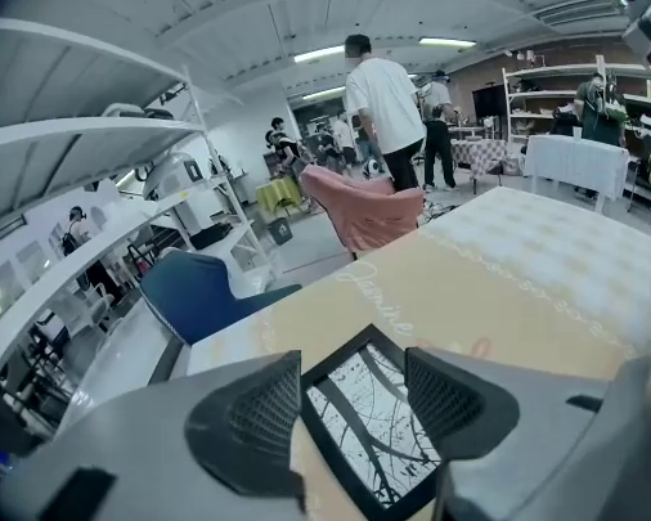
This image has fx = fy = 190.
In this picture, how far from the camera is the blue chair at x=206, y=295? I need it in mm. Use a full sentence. From where the picture was taken, the blue chair at x=206, y=295 is about 734 mm away.
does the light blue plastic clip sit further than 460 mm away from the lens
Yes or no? This photo doesn't show any light blue plastic clip.
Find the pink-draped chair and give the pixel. x=360, y=207
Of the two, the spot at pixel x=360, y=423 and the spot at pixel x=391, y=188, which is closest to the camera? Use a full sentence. Of the spot at pixel x=391, y=188 and the spot at pixel x=360, y=423, the one nearer the lens is the spot at pixel x=360, y=423.
